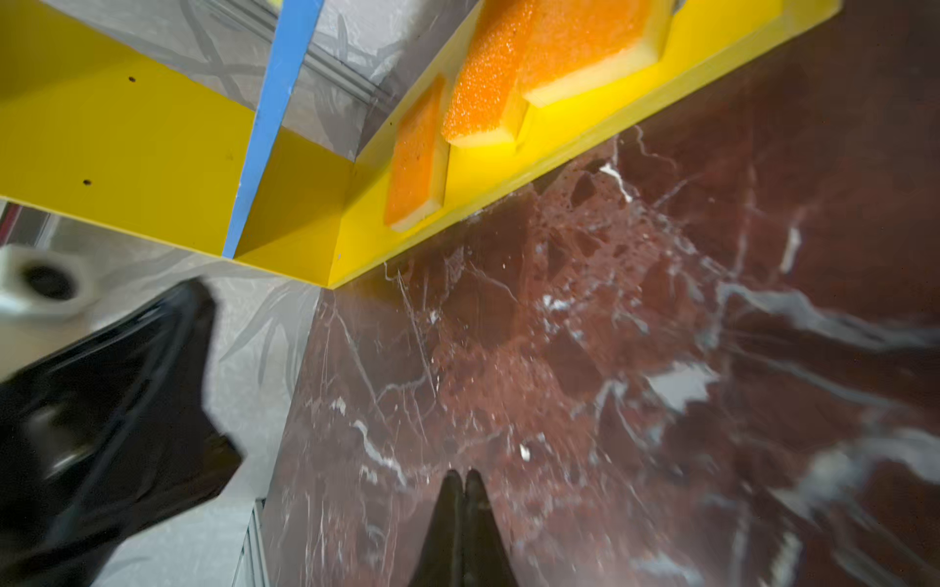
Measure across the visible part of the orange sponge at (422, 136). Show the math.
Physical size ~ 11.8 cm
Edges: (411, 227), (429, 87)
Apparent size = sqrt((429 - 411)**2 + (227 - 87)**2) = 141 px
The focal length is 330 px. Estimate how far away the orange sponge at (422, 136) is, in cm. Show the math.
Depth = focal length * physical size / apparent size = 330 * 11.8 / 141 = 27.6 cm
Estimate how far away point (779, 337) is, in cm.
10.1
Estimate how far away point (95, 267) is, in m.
0.457
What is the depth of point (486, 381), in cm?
19.8
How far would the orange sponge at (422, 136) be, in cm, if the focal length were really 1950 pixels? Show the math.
Depth = focal length * physical size / apparent size = 1950 * 11.8 / 141 = 163.2 cm
